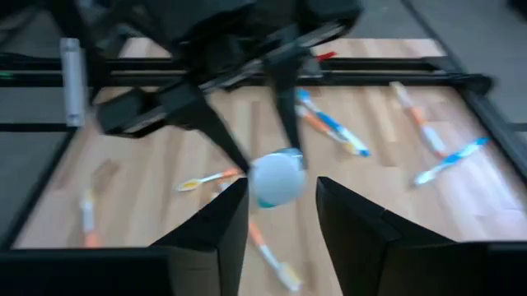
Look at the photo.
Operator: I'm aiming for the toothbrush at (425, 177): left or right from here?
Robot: right
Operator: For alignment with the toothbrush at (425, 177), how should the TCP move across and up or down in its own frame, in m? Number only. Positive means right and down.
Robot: (0.237, 0.130)
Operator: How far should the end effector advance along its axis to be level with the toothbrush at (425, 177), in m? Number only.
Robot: 0.267
